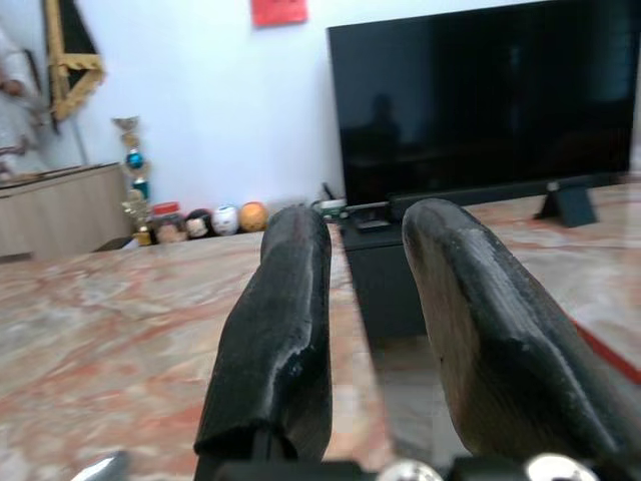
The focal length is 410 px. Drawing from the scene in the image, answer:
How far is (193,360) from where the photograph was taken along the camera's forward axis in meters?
0.45

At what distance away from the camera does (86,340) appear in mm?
527

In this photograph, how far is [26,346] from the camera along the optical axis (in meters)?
0.53

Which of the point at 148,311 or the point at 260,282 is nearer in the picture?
the point at 260,282

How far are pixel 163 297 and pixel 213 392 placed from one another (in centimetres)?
62.4

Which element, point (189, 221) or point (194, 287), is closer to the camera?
point (194, 287)

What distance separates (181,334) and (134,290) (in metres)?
0.23

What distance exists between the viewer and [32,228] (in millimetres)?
1074

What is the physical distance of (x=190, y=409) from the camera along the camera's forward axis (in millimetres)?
367

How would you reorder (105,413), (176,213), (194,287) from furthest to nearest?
(176,213)
(194,287)
(105,413)

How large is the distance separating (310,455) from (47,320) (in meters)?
0.68

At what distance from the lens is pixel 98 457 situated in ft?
1.06

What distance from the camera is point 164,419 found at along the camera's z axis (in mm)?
358

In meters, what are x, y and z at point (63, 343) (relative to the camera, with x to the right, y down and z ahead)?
(-0.334, 0.140, 0.530)

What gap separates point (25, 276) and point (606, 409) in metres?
1.04

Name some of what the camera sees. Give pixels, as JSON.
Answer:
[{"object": "large black television", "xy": [481, 110]}]

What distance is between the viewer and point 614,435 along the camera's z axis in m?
0.06

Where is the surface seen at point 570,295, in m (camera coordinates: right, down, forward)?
(0.308, 0.069, 0.475)
